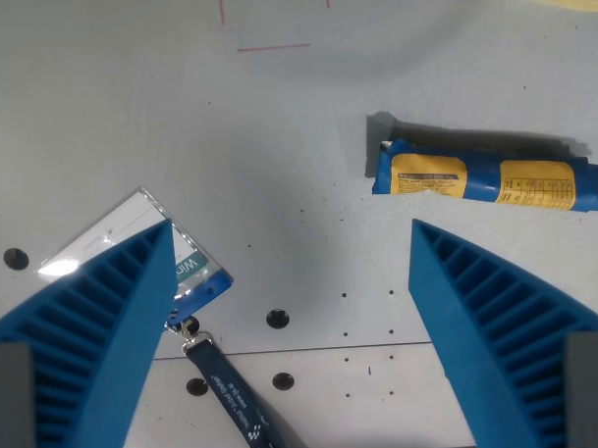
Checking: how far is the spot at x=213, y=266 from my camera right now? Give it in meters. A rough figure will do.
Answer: 0.44 m, roughly.
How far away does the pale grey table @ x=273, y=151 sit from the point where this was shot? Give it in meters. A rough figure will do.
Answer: Approximately 0.40 m.
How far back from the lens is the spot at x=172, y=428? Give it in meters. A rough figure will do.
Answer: Its depth is about 0.51 m.
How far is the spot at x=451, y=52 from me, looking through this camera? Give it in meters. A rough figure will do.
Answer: Around 0.38 m.
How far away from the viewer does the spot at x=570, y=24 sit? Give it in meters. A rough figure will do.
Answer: Depth: 0.37 m.
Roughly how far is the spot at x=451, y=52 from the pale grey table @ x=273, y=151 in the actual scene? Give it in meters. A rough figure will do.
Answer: It's about 0.13 m.
